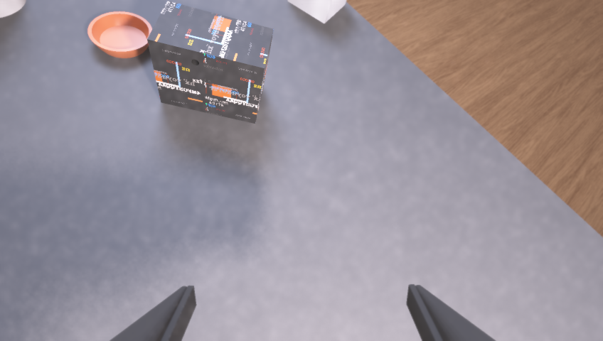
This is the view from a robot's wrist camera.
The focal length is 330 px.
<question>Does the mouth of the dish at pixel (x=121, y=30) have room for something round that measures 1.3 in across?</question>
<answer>yes</answer>
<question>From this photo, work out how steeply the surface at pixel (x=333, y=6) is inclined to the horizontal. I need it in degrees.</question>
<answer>89°</answer>
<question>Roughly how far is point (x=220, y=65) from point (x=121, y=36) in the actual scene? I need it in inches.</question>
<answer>5.3 in</answer>
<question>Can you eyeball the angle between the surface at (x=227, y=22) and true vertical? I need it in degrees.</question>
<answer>90°</answer>
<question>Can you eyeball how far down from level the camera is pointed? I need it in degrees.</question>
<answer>58°</answer>
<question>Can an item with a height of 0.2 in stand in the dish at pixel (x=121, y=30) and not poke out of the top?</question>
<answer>yes</answer>
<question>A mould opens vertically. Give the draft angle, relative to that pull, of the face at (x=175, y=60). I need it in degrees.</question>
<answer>0°</answer>
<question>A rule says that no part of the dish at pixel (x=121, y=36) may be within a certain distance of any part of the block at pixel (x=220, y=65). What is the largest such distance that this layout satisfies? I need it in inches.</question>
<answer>1.1 in</answer>
